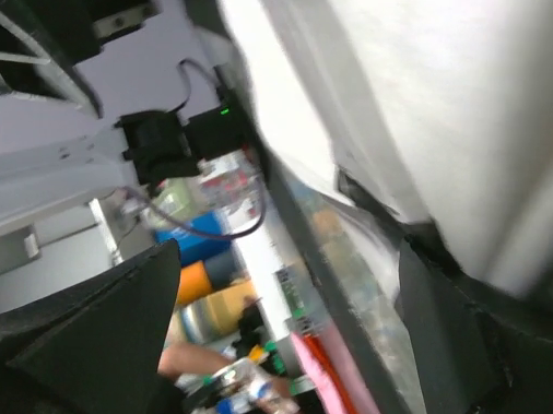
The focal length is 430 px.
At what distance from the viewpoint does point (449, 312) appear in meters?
0.093

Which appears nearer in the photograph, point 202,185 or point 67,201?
point 67,201

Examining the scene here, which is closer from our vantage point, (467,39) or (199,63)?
(467,39)

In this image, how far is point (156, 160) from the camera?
52.2 centimetres

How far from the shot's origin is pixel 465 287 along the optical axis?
9.8 centimetres

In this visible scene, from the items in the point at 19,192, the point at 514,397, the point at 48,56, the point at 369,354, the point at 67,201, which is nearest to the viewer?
the point at 514,397

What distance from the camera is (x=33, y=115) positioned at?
0.723 meters

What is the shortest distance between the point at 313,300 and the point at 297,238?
158 mm

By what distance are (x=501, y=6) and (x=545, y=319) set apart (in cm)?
5.8

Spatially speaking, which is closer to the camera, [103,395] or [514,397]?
[514,397]

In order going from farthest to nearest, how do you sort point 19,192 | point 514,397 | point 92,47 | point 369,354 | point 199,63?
1. point 199,63
2. point 19,192
3. point 369,354
4. point 92,47
5. point 514,397

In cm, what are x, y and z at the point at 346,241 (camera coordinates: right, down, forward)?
(4.5, 2.2, 27.0)

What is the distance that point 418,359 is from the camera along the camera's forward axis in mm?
122

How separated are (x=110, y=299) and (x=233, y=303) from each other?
8.890 feet

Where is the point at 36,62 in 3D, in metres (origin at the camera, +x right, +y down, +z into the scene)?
(-0.120, -0.072, 0.219)

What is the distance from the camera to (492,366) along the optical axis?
0.236 ft

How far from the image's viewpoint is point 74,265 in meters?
3.463

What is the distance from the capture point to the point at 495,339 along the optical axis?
0.071 meters

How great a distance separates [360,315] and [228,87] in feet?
1.220

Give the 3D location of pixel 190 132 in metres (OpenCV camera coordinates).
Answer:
(-0.107, -0.094, 0.545)

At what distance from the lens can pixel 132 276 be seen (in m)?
0.110

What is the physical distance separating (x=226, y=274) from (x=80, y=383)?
9.602ft

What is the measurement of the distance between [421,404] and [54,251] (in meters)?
3.737
